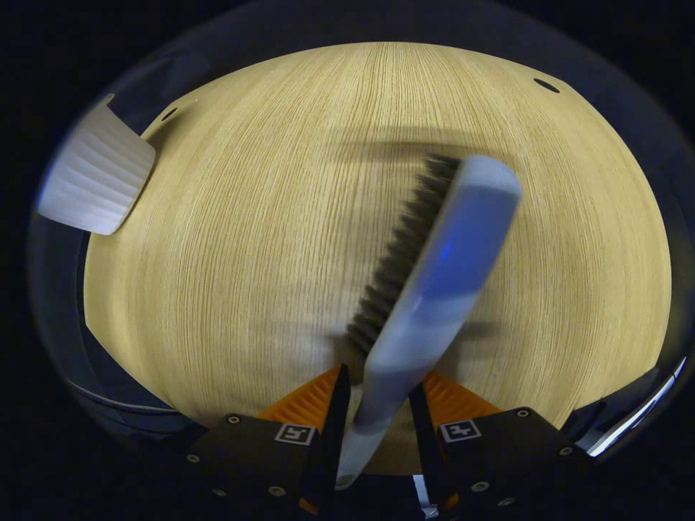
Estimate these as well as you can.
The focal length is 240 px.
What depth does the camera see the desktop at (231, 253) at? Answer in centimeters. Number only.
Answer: 18.7
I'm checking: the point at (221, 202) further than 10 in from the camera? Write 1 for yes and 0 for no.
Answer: 0
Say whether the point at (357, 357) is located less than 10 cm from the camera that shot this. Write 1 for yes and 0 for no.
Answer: 0
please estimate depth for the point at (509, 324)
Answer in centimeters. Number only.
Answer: 13.0
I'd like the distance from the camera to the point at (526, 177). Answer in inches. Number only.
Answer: 5.9
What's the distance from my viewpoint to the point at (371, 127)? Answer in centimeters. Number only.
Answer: 19.2
